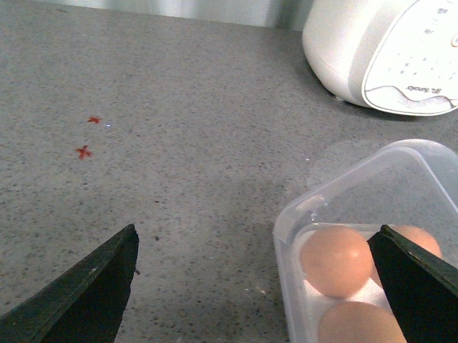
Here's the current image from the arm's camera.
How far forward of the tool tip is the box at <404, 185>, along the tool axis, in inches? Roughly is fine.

7 in

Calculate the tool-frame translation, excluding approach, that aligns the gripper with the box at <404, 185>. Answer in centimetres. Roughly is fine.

right: 18 cm, down: 9 cm

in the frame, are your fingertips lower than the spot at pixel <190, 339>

no

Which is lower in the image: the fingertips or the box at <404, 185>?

the fingertips

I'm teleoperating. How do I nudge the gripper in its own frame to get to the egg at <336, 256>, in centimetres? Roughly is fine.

right: 5 cm, down: 5 cm, forward: 4 cm

